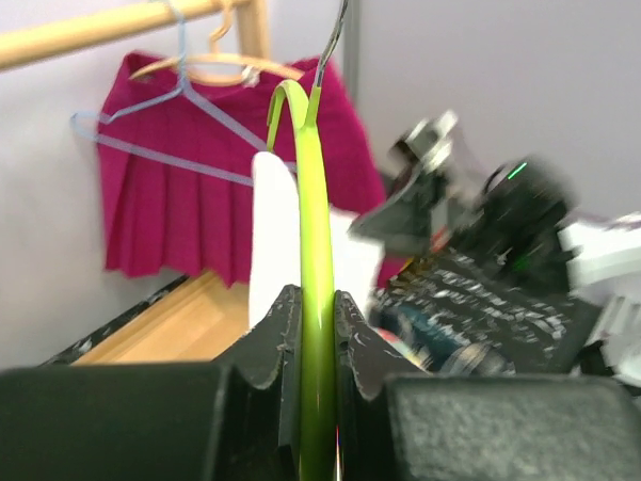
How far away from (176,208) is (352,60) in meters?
0.595

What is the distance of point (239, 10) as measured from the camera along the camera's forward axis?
1.881 feet

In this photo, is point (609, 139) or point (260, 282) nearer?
point (260, 282)

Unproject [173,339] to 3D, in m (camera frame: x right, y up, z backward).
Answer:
(-0.287, -0.194, -0.811)

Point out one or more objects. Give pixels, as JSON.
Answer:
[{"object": "green hanger", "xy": [313, 230]}]

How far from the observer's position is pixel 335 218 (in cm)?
40.5

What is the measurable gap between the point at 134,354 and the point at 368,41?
0.852 metres

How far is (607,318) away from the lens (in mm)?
818

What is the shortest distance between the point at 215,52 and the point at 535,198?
0.442 m

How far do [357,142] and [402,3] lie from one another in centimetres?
48.0

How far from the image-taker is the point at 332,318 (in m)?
0.131

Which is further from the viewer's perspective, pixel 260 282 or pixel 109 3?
pixel 109 3

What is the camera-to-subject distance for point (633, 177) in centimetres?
74.0

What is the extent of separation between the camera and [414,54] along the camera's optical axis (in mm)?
918

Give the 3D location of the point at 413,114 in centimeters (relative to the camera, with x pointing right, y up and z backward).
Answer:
(22.3, 30.2, -99.4)

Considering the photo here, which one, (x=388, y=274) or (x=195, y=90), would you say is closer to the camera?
(x=195, y=90)

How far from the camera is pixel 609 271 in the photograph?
445 millimetres

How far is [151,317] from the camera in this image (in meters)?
0.826
